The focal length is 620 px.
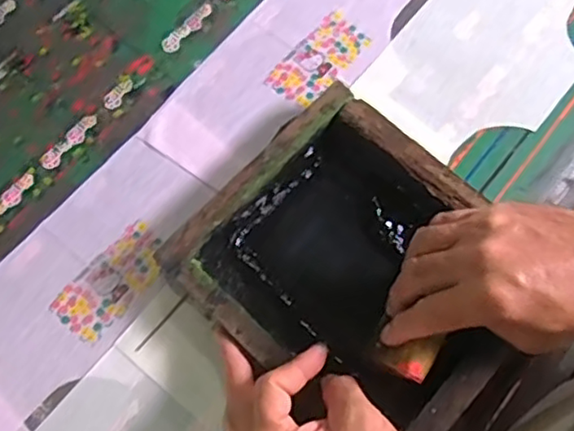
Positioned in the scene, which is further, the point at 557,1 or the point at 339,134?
the point at 557,1

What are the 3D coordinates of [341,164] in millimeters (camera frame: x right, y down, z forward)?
(46, -42, 519)

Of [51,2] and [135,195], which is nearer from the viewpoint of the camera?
[135,195]

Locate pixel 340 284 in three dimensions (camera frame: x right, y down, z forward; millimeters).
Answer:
(43, 55, 495)

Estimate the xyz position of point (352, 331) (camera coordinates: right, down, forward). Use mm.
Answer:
(50, 89, 476)

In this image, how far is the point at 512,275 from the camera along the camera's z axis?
357 mm

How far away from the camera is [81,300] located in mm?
501

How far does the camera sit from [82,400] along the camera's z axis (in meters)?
0.474

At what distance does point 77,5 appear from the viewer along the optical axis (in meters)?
0.604

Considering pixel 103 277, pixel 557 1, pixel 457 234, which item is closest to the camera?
pixel 457 234

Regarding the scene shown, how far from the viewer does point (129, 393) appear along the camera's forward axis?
476 millimetres

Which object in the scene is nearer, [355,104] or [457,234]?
[457,234]

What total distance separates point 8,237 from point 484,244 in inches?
15.28

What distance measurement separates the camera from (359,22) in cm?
58.8

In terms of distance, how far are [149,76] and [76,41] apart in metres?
0.085

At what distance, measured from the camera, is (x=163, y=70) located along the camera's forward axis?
22.57 inches

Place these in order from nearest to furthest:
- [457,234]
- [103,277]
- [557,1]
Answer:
[457,234] → [103,277] → [557,1]

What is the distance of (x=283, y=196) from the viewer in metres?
0.519

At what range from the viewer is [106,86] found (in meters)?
0.572

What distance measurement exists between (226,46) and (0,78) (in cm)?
21.3

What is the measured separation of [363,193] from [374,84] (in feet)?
0.378

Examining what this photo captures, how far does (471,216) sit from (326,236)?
143 millimetres

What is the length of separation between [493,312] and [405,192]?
0.548 ft
